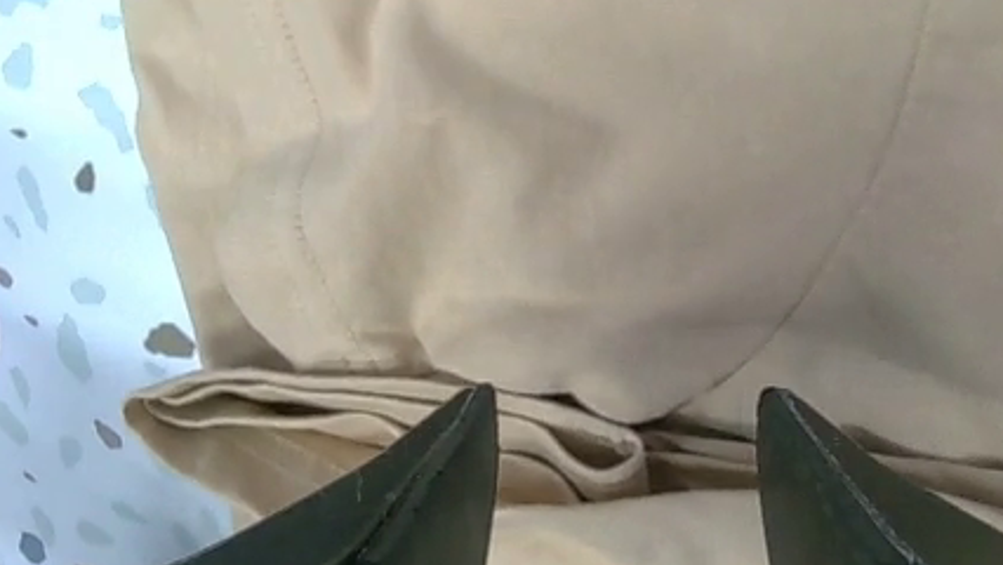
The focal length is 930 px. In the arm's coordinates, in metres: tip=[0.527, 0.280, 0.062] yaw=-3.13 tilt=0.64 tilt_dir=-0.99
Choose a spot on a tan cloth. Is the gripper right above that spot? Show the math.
Tan cloth: pixel (900, 71)
Going straight down, the gripper lands at: (705, 321)
Gap right in the image: about 0.035 m
Gap up in the image: about 0.052 m
Image right, in the arm's axes = (cos(yaw), sin(yaw)) = (cos(-3.13), sin(-3.13)) = (-1.000, -0.012)
Image up, in the arm's axes = (-sin(yaw), cos(yaw)) = (0.012, -1.000)
Move = gap right * image right + gap up * image up = 0.035 * (-1.000, -0.012) + 0.052 * (0.012, -1.000) = (-0.034, -0.052) m
New position = tip + move = (0.527, 0.280) + (-0.034, -0.052) = (0.493, 0.228) m
Length of the move = sqrt((-0.034)^2 + (-0.052)^2) = 0.062 m
Lined up (within 0.02 m)? 0.062 >= 0.02, so no
